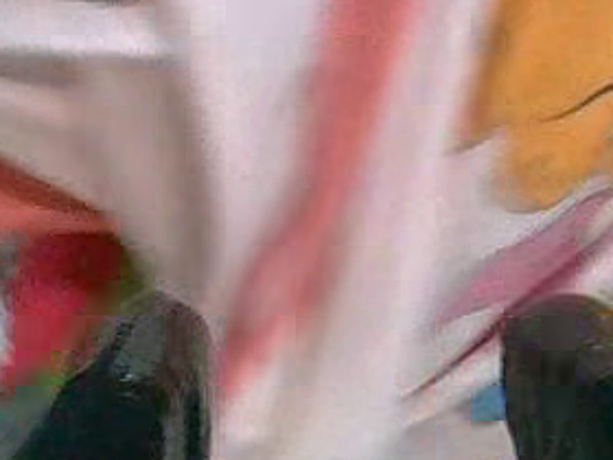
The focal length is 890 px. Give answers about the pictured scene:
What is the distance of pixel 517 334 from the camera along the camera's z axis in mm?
99

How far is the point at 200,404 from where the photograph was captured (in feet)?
0.27

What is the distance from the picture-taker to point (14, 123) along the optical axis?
233 millimetres

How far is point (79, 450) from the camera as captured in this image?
65 millimetres

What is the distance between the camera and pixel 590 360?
0.263 ft

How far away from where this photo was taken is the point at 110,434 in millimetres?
67
